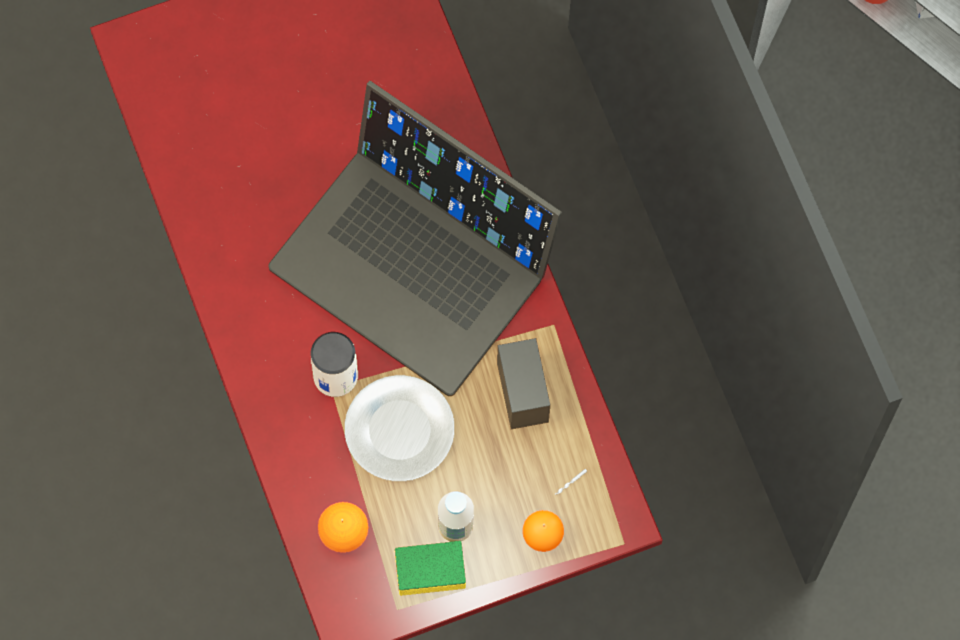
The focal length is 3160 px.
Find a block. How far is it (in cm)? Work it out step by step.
Position in the image: (523, 383)
Edges: (515, 342), (532, 425)
Apparent size = √((532 - 515)² + (425 - 342)²) = 85 px
Real size ≈ 13.0 cm
Depth = focal length × real size / apparent size = 3160 × 13.0 / 85 = 483.3 cm
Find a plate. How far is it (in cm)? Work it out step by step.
Position in the image: (399, 428)
Edges: (345, 428), (453, 428)
Apparent size = 453 - 345 = 108 px
Real size ≈ 16.1 cm
Depth = focal length × real size / apparent size = 3160 × 16.1 / 108 = 471.1 cm
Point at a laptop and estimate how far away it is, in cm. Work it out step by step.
Position in the image: (421, 245)
Edges: (331, 185), (517, 312)
Apparent size = √((517 - 331)² + (312 - 185)²) = 225 px
Real size ≈ 34.9 cm
Depth = focal length × real size / apparent size = 3160 × 34.9 / 225 = 490.2 cm
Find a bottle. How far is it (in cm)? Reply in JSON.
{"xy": [455, 516], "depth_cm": 456.6}
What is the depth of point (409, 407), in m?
4.731
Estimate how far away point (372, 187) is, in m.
4.831
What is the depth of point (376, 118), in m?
4.723
